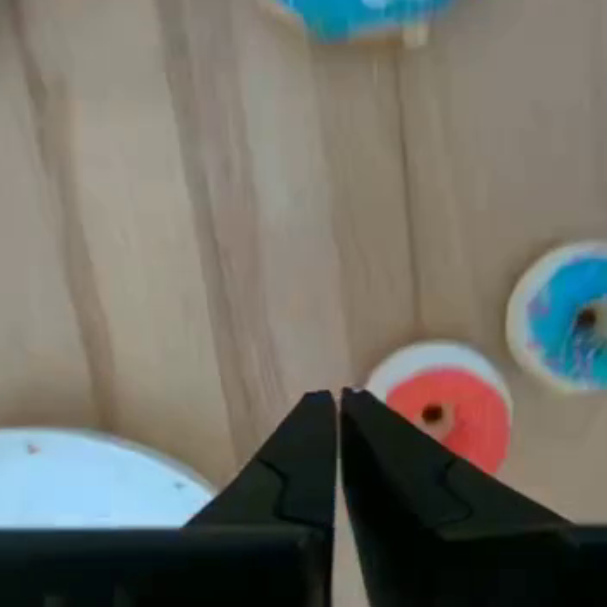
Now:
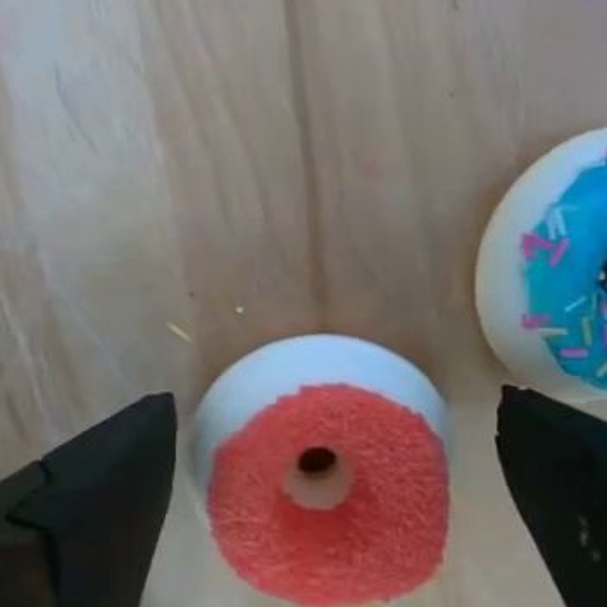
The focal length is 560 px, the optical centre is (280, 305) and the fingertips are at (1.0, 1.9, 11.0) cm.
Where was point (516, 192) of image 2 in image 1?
[527, 277]
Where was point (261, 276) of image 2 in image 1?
[385, 311]
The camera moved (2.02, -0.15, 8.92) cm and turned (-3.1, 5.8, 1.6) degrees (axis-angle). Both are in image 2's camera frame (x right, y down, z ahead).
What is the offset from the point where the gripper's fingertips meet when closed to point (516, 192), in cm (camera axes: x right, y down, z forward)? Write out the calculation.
In image 1: (527, 277)
Lens distortion: small
With the camera's turn undone = (527, 277) rotated by (3.1, -5.8, -1.6) degrees = (462, 242)
Disparity in x = 462 - 516 = -54 px
Pixels from centre = 462 - 280 = 182 px
Depth = (focal length × move right - pixels from centre × move ahead) / disparity = (560 × 2.02 - 182 × 8.92) / (-54) = (1131.2 - 1623.44) / (-54) = -492.24 / (-54) = 9.1 cm
Right of the camera = (x - centre x) × depth / focal length = (516 - 280) × 9.1 / 560 = 3.8 cm
Down from the camera = (y - centre y) × depth / focal length = (192 - 305) × 9.1 / 560 = -1.8 cm
Offset = (right, down, depth) - fingertips = (3.8, -1.8, 9.1) - (1.0, 1.9, 11.0) = (2.8, -3.7, -1.9) cm
Is that point where the fingertips would close? no
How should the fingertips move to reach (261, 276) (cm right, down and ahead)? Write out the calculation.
In image 1: (385, 311)
Lens distortion: small
With the camera's turn undone = (385, 311) rotated by (3.1, -5.8, -1.6) degrees = (327, 279)
Disparity in x = 327 - 261 = 66 px
Pixels from centre = 327 - 280 = 47 px
Depth = (focal length × move right - pixels from centre × move ahead) / disparity = (560 × 2.02 - 47 × 8.92) / 66 = (1131.2 - 419.24) / 66 = 711.96 / 66 = 10.8 cm
Right of the camera = (x - centre x) × depth / focal length = (261 - 280) × 10.8 / 560 = -0.4 cm
Down from the camera = (y - centre y) × depth / focal length = (276 - 305) × 10.8 / 560 = -0.6 cm
Offset = (right, down, depth) - fingertips = (-0.4, -0.6, 10.8) - (1.0, 1.9, 11.0) = (-1.4, -2.5, -0.2) cm
Is that point where the fingertips would close? no
